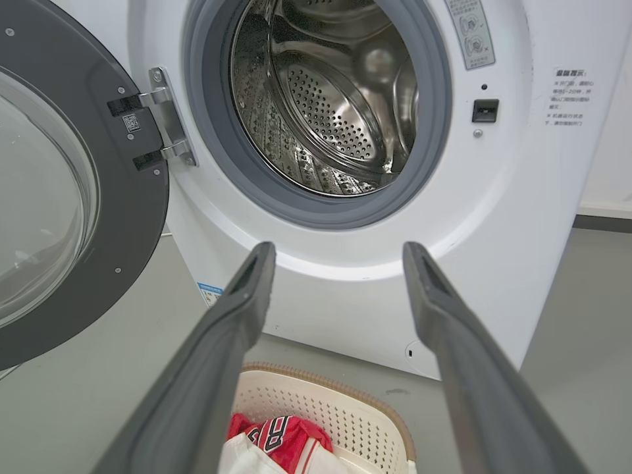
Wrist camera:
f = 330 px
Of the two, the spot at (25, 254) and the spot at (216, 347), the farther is the spot at (25, 254).
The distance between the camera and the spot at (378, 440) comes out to 456 millimeters.
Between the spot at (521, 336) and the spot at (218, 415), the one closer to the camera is the spot at (218, 415).
